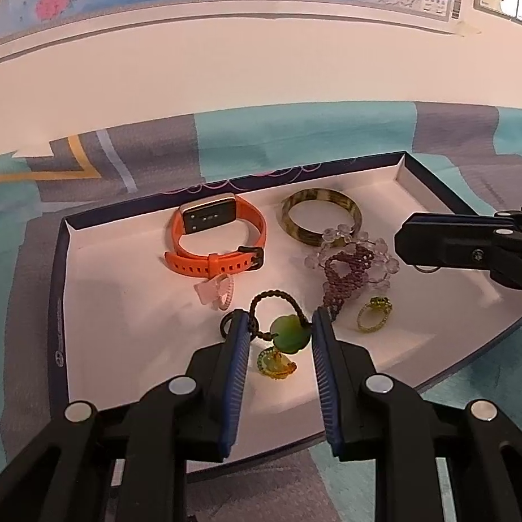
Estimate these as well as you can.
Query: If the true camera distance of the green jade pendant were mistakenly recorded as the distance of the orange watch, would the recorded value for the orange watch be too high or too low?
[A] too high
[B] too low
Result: [B] too low
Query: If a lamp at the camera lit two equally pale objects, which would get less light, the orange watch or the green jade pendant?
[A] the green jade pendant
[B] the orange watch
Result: [B] the orange watch
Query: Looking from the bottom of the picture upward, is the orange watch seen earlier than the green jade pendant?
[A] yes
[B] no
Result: [B] no
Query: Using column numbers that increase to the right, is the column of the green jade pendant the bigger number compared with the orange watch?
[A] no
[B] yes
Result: [B] yes
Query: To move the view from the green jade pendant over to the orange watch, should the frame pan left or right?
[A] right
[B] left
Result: [B] left
